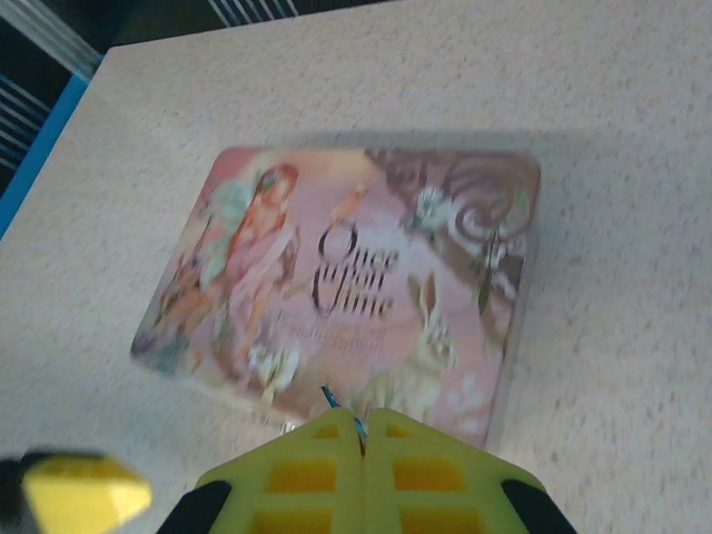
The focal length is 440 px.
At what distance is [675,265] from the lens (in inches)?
10.71

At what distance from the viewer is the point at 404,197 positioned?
26.6 centimetres

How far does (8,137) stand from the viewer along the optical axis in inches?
26.10

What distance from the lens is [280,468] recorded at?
0.071 meters

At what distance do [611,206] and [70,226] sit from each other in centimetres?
59.2

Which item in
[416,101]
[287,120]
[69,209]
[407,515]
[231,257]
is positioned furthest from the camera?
[69,209]

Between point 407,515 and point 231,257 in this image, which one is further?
point 231,257

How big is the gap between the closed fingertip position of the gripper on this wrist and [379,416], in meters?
0.009

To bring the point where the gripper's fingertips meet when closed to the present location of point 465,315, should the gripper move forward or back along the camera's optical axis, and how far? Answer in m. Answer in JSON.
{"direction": "forward", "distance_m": 0.131}

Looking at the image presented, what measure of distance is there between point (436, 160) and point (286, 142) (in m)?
0.229

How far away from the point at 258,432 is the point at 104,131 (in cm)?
49.7

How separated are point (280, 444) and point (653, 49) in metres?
0.408

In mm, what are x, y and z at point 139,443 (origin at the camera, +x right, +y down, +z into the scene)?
(-190, 150, 377)

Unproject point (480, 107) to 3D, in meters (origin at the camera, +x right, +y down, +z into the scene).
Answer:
(0.106, -0.142, 0.374)

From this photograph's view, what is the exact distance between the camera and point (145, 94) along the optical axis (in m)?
0.596

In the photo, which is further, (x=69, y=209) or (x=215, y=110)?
(x=69, y=209)

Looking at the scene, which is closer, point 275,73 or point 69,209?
point 275,73

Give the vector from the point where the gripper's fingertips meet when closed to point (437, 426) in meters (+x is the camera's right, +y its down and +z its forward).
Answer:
(0.037, 0.040, 0.116)

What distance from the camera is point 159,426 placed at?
375mm

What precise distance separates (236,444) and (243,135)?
0.321 meters

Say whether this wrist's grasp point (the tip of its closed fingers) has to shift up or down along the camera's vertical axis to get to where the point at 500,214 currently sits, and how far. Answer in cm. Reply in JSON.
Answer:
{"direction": "up", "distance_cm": 6.6}

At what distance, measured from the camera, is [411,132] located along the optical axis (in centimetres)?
39.2

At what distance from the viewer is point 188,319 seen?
29.4cm

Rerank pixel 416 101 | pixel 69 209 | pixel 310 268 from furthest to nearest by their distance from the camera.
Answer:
pixel 69 209, pixel 416 101, pixel 310 268

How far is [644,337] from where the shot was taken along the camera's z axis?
0.264 metres

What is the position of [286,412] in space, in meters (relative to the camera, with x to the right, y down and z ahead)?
(-0.040, 0.078, 0.242)

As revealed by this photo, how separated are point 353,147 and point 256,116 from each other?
142mm
